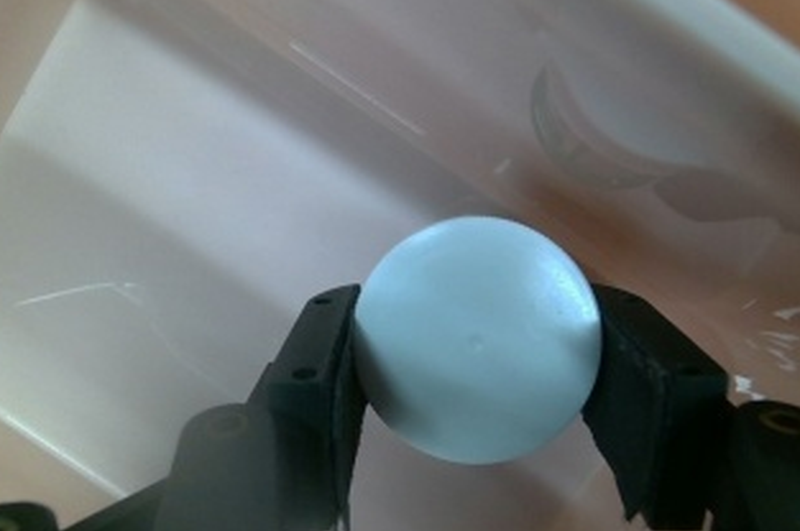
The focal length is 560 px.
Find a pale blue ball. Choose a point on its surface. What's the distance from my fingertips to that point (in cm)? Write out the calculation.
Where the fingertips would meet: pixel (464, 328), depth: about 11.2 cm
Pale blue ball: pixel (476, 338), depth: about 8.3 cm
Forward = object depth - fingertip depth = 8.3 - 11.2 = -2.9 cm
Right of the fingertips: about 0.0 cm
Down from the fingertips: about 0.0 cm
Distance = sqrt(forward^2 + right^2 + down^2) = sqrt((-2.9)^2 + 0.0^2 + 0.0^2) = 2.9 cm
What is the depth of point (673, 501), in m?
0.074
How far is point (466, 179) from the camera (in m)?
0.160
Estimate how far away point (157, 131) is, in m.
0.163
